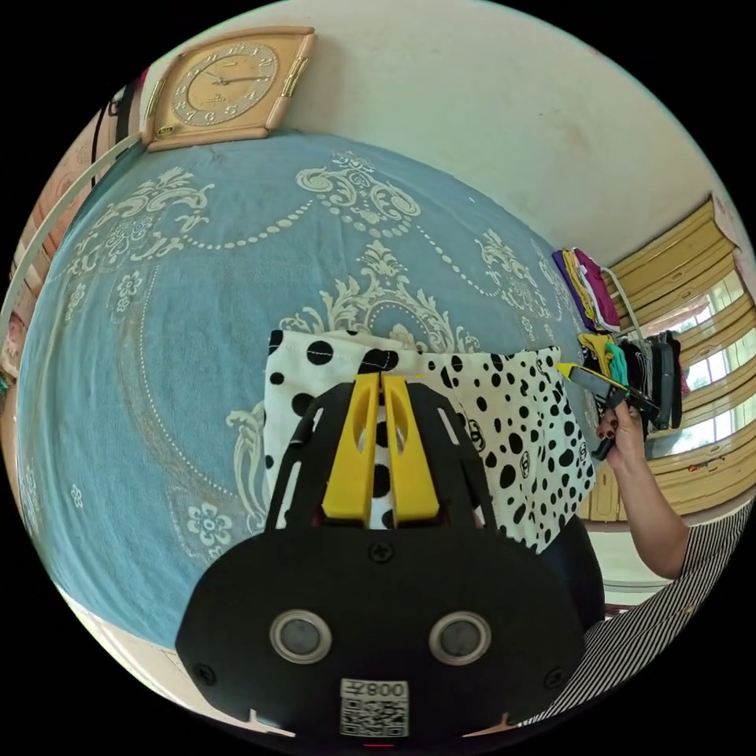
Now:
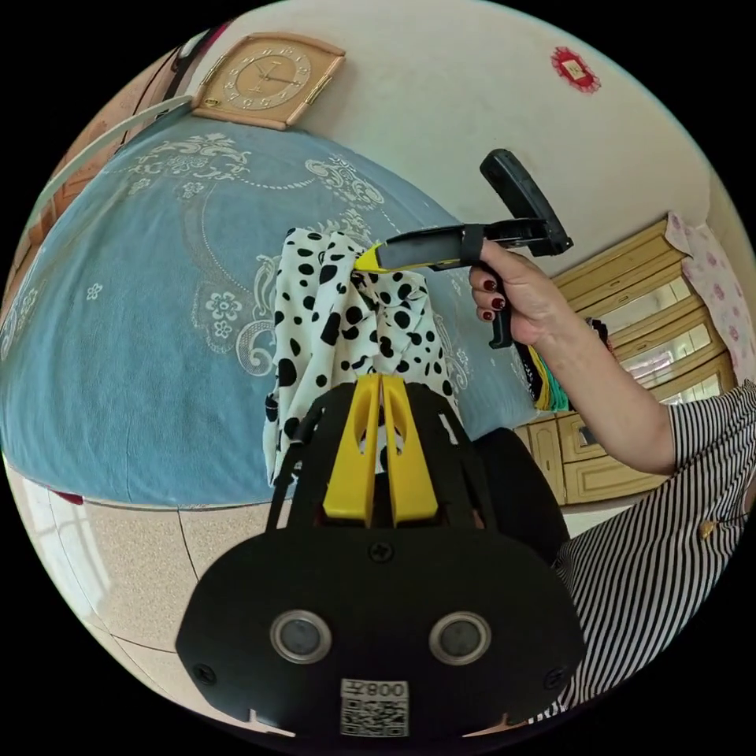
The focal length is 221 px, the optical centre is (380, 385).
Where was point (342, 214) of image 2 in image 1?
[360, 259]
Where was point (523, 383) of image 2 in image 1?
[595, 433]
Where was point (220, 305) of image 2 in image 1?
[206, 524]
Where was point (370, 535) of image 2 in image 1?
on the gripper
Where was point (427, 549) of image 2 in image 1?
on the gripper
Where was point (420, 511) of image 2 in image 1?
on the gripper
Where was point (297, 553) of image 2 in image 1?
on the gripper
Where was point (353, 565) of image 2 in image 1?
on the gripper
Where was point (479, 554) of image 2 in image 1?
on the gripper
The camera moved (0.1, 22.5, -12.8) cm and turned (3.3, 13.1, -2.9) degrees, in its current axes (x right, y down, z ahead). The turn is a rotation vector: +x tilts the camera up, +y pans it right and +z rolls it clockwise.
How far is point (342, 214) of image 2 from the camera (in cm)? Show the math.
Match in image 1: (360, 259)
Lens distortion: too large to triangulate
Depth: about 42.4 cm
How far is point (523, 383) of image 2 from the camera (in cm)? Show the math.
Match in image 1: (595, 433)
Lens distortion: too large to triangulate
Depth: about 75.9 cm
